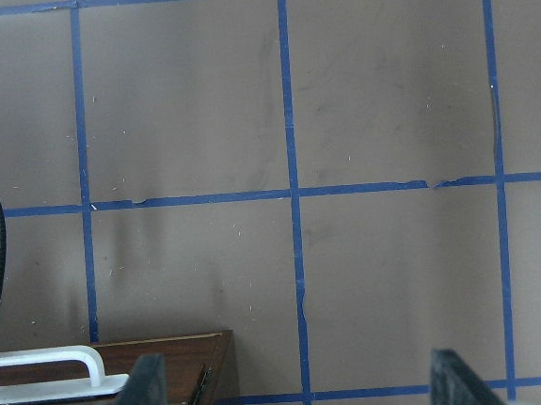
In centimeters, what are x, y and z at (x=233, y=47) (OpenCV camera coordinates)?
(-4.3, -18.0, 50.6)

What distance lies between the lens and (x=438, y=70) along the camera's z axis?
0.51 metres

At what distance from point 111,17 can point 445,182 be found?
0.43 m

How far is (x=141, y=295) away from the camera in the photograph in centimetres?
50.5

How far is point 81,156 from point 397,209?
0.37 metres

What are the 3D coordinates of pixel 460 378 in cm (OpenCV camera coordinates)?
(5.4, 5.0, 12.5)

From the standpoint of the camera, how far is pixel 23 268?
0.50m

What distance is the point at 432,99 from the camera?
50.8 centimetres

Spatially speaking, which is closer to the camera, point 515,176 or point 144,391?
point 144,391

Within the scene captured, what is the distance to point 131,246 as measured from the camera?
0.51 meters

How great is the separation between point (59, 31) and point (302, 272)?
39.8 cm

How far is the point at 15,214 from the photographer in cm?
50.4

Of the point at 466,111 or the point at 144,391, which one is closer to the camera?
the point at 144,391

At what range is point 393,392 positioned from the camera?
508mm

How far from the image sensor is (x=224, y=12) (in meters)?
0.51

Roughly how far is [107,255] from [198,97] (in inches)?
8.34

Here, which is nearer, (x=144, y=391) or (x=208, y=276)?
(x=144, y=391)

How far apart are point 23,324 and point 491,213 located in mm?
559

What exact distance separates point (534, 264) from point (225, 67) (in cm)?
42.5

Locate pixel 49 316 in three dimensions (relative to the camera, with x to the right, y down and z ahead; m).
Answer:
(-0.258, 0.133, 0.503)

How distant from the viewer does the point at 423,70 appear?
1.668ft
